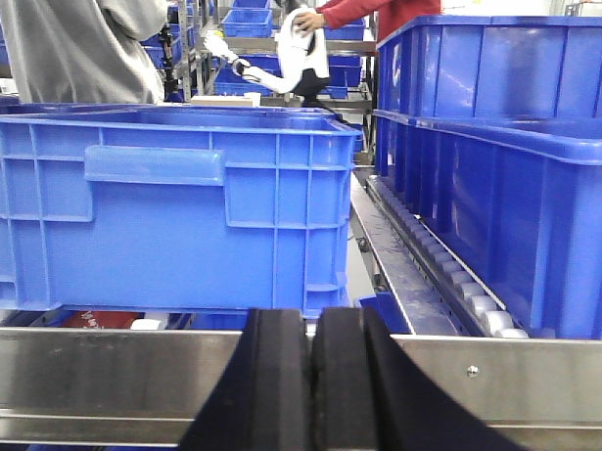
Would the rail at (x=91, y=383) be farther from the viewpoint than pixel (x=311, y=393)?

yep

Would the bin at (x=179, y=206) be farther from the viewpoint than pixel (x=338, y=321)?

yep

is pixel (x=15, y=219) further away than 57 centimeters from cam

nope

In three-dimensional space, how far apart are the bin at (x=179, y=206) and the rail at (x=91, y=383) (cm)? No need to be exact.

Approximately 15 centimeters.

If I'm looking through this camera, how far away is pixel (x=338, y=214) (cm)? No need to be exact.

Roughly 40 centimeters from the viewpoint.

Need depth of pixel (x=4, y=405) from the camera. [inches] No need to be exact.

Looks like 15 inches.

